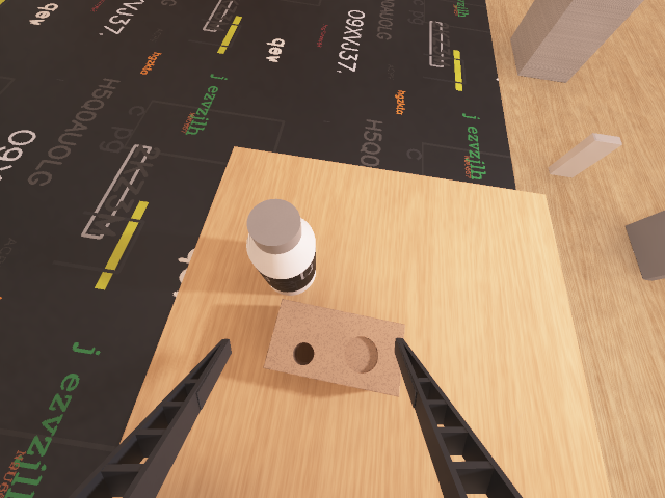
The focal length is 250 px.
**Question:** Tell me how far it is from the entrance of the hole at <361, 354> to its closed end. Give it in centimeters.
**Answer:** 0.4 cm

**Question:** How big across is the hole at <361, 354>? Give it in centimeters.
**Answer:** 2.4 cm

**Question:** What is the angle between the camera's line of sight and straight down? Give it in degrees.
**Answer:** 22 degrees

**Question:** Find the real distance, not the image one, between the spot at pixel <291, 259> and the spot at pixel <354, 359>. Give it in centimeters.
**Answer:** 8.6 cm

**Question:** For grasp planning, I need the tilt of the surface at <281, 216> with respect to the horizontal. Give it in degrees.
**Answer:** 0 degrees

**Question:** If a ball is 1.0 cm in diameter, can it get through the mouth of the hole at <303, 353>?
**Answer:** yes

